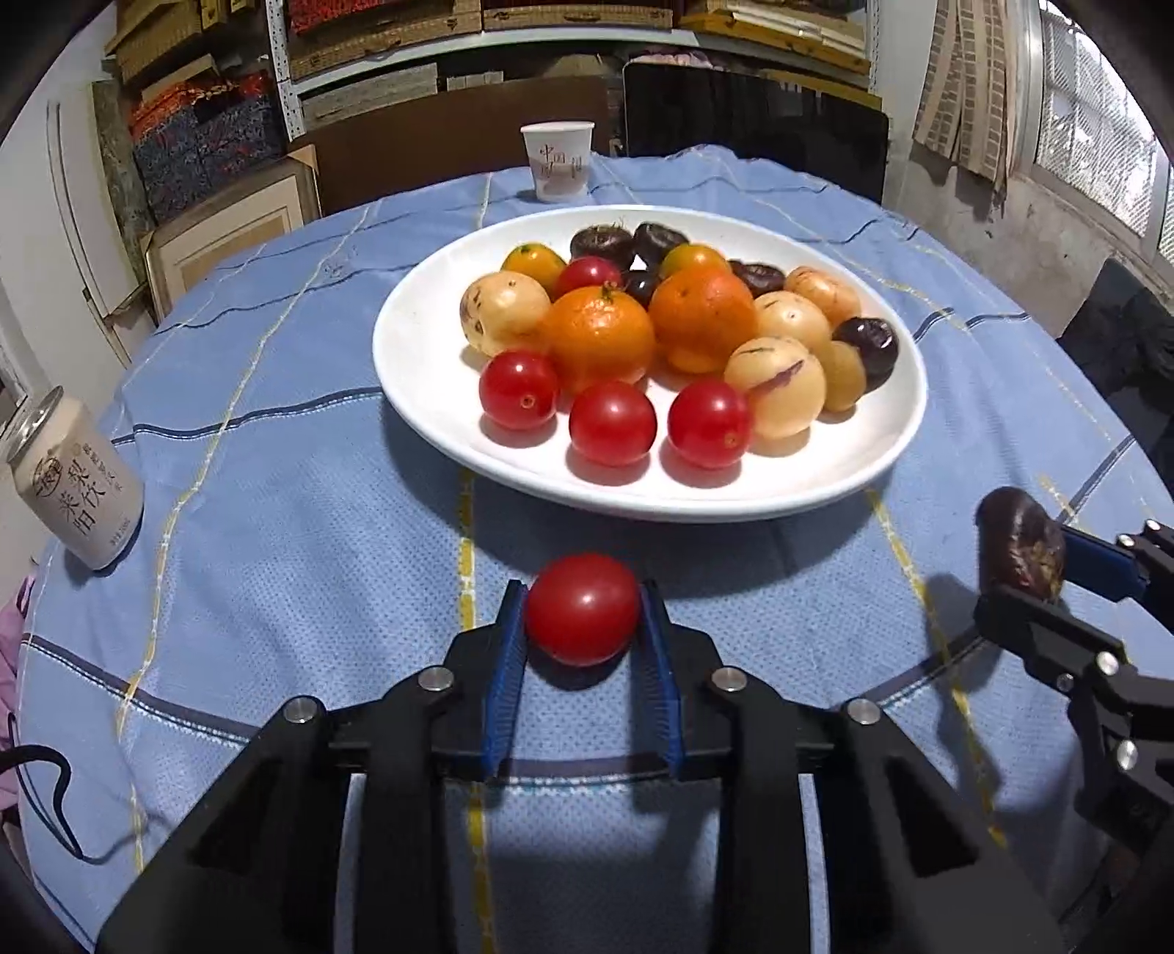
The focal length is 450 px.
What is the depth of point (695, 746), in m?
0.065
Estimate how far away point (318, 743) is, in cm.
6.1
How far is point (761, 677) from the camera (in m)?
0.117
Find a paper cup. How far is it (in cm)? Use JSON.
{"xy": [557, 161], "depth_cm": 35.5}
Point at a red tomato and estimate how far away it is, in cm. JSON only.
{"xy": [582, 609], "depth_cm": 10.8}
